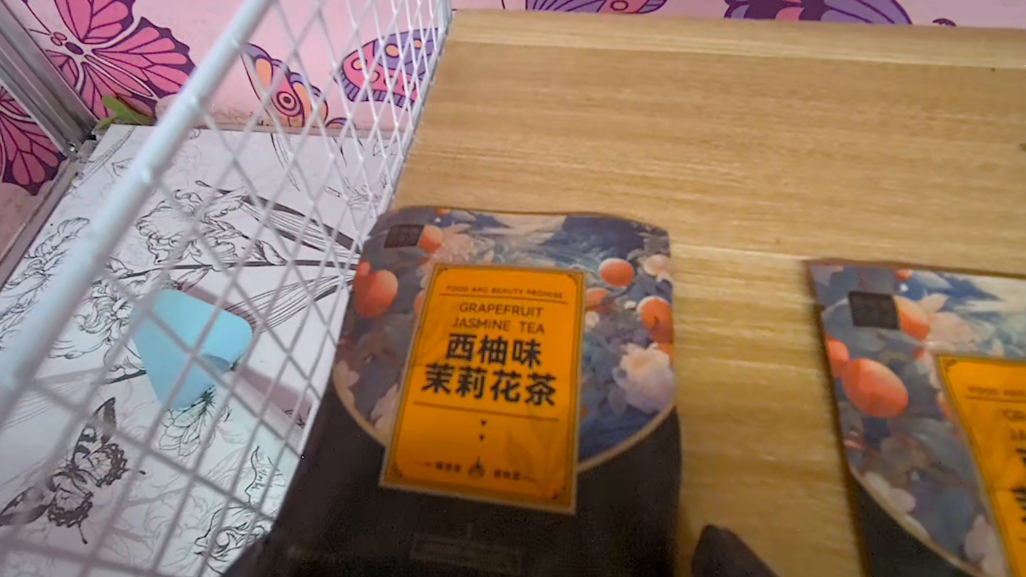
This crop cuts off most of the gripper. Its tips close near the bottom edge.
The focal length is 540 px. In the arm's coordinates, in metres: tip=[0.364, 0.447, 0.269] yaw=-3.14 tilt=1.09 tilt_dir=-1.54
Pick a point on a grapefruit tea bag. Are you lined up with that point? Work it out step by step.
Grapefruit tea bag: pixel (509, 387)
Going straight down, the gripper lands at: (496, 571)
Error right in the image ≈ 0.003 m
Error up in the image ≈ 0.033 m
Image right, in the arm's axes = (cos(yaw), sin(yaw)) = (cos(-3.14), sin(-3.14)) = (-1.000, -0.002)
Image up, in the arm's axes = (-sin(yaw), cos(yaw)) = (0.002, -1.000)
Move = error right * image right + error up * image up = 0.003 * (-1.000, -0.002) + 0.033 * (0.002, -1.000) = (-0.003, -0.033) m
New position = tip + move = (0.364, 0.447) + (-0.003, -0.033) = (0.361, 0.414) m
Length of the move = sqrt((-0.003)^2 + (-0.033)^2) = 0.033 m
Lined up (within 0.02 m)? 0.033 >= 0.02, so no
